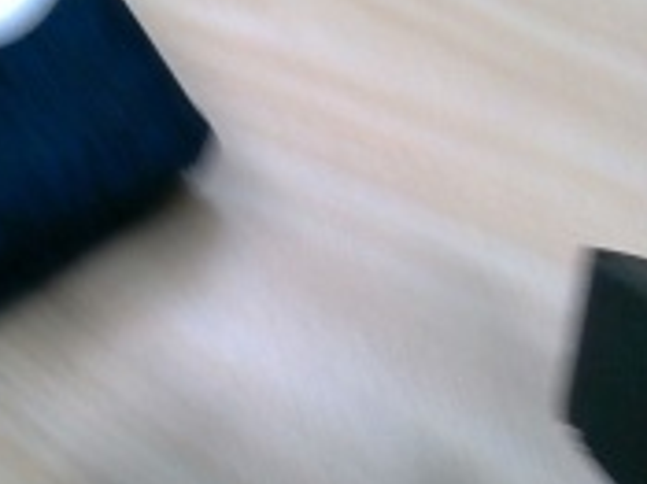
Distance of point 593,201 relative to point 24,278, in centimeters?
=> ~10.2 centimeters
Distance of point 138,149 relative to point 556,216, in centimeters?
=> ~7.5 centimeters
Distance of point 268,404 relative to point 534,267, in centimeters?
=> ~5.2 centimeters
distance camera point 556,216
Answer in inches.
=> ~6.0 inches
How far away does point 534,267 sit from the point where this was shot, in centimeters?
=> ~14.6 centimeters
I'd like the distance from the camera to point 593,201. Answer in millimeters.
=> ~154 millimeters
